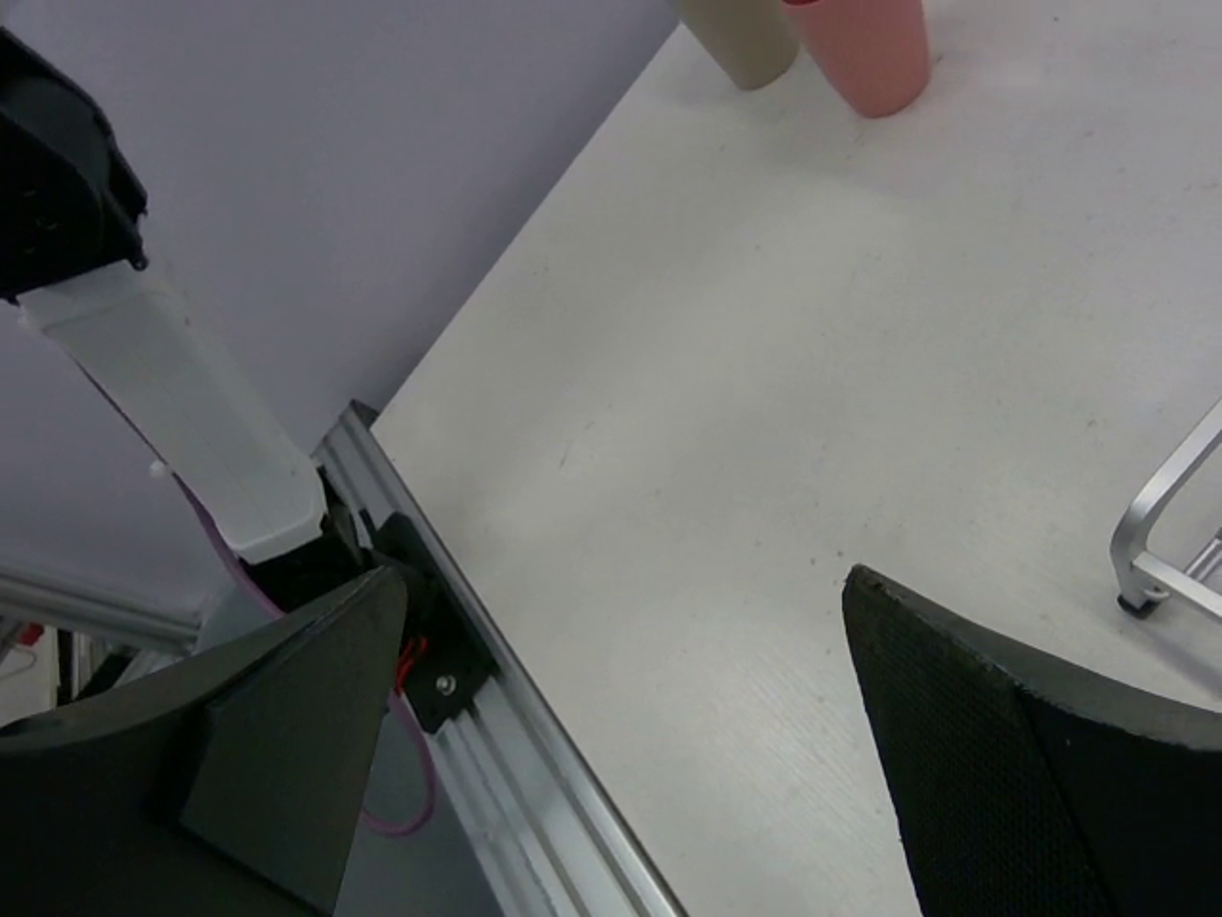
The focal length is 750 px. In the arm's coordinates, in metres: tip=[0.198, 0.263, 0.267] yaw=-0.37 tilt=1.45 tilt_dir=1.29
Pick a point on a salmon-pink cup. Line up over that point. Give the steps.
Salmon-pink cup: at (867, 46)
Where the gripper would land: (966, 757)
Error right in the image ≈ 0.050 m, ignoring height (the point only appears left of the landing spot because of the viewpoint)
Error up in the image ≈ 0.397 m
Image right, in the arm's axes = (cos(yaw), sin(yaw)) = (cos(-0.37), sin(-0.37)) = (0.932, -0.362)
Image up, in the arm's axes = (-sin(yaw), cos(yaw)) = (0.362, 0.932)
Move = error right × image right + error up × image up = 0.050 × (0.932, -0.362) + 0.397 × (0.362, 0.932) = (0.190, 0.352) m
Target = tip + move = (0.198, 0.263) + (0.190, 0.352) = (0.388, 0.615) m
Distance to move = √(0.190² + 0.352²) = 0.400 m
Lined up before moving (within 0.02 m)? 0.400 ≥ 0.02, so no
